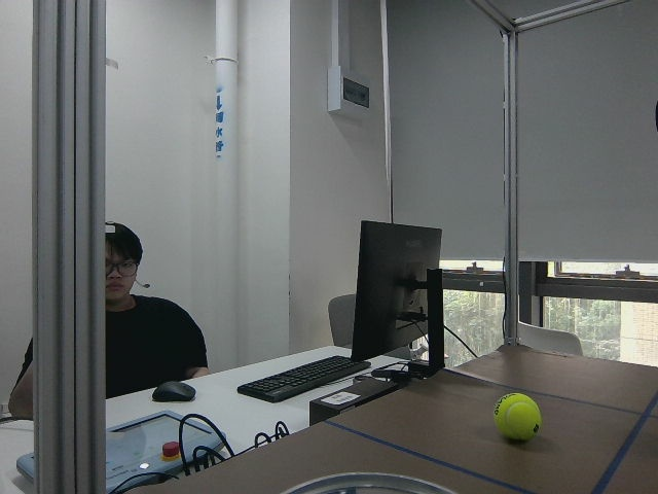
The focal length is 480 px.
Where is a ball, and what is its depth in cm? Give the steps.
Pixel: (517, 416)
Edge pixels: (494, 416), (541, 416)
Apparent size = 541 − 494 = 47 px
Actual size ≈ 6.7 cm
Depth = focal length × actual size ÷ apparent size = 480 × 6.7 ÷ 47 = 68.4 cm
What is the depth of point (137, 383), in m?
1.50
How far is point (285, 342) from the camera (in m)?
2.52
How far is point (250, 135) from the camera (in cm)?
269.9
